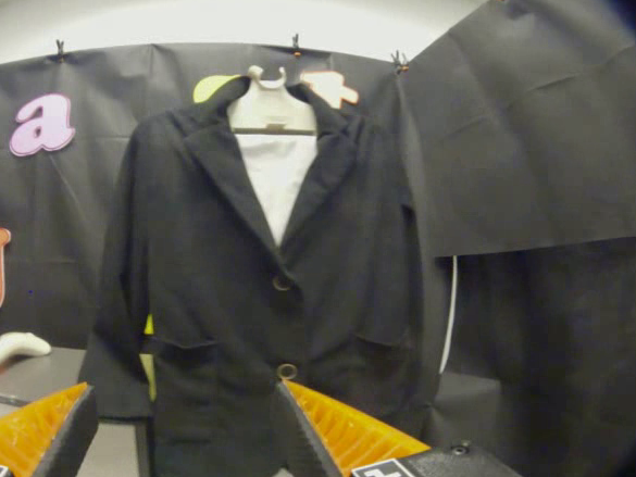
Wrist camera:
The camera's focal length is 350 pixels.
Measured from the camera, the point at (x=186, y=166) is 0.40m away.
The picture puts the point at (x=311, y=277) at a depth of 0.41m.
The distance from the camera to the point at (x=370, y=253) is 0.44m.
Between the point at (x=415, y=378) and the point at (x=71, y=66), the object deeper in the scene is the point at (x=71, y=66).
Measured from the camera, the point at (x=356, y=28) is 1.12m away.
